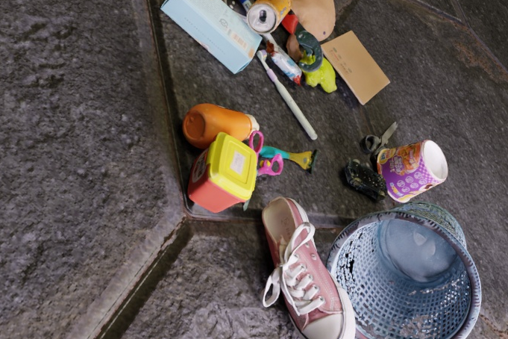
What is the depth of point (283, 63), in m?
1.25
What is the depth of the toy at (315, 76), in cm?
133.0
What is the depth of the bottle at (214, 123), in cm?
104.4
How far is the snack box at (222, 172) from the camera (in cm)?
96.3
